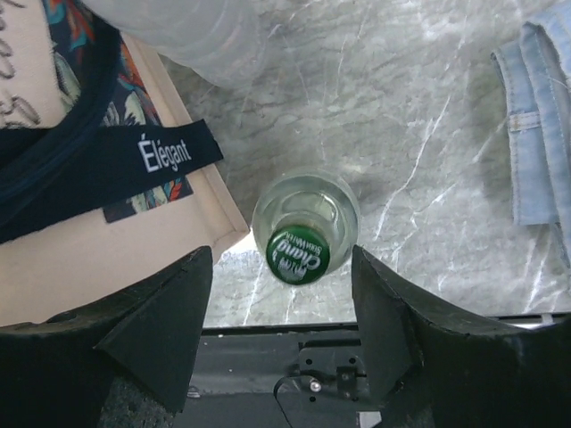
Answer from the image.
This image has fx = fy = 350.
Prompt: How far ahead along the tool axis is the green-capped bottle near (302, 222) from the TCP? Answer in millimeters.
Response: 9

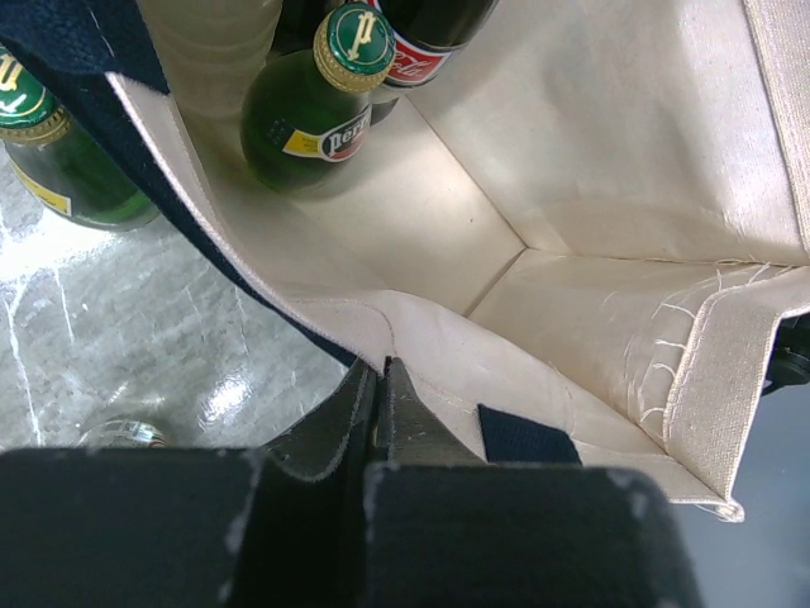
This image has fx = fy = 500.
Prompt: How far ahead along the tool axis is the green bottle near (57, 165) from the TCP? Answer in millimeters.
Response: 68

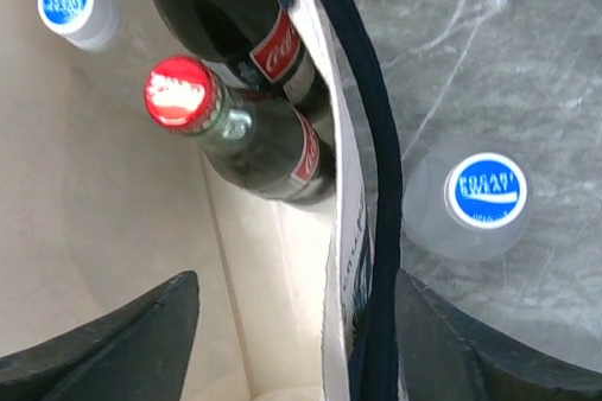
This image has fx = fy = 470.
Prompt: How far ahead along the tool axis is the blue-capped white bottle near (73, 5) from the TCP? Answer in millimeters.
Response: 134

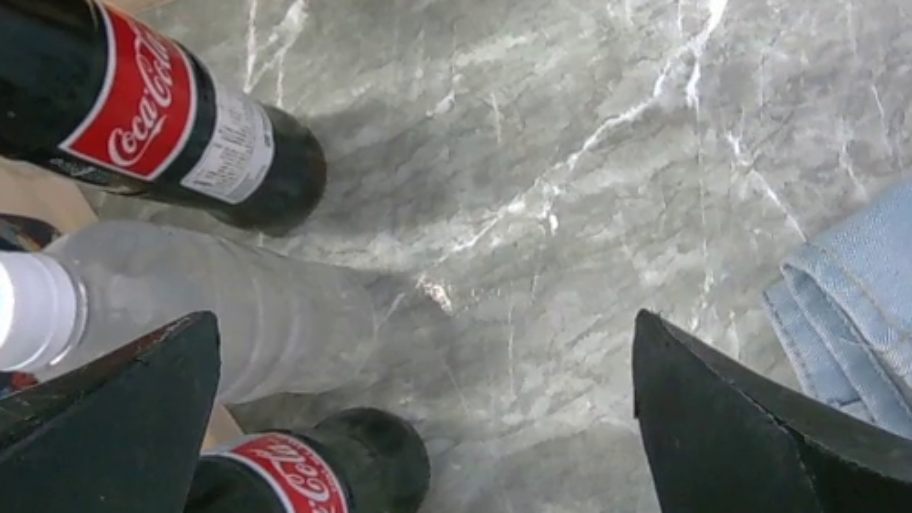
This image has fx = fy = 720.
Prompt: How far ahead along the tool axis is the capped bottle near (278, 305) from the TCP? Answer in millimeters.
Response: 71

